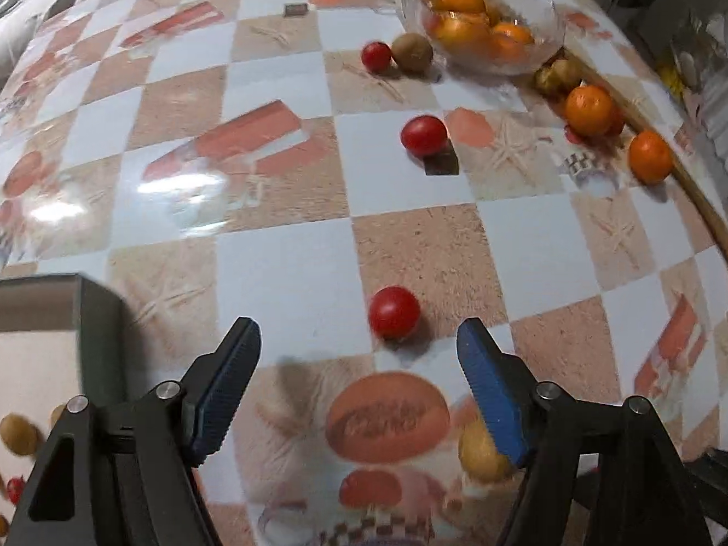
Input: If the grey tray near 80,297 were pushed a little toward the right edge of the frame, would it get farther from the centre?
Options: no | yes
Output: no
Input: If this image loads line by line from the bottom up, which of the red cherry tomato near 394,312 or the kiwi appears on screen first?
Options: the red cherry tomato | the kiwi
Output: the red cherry tomato
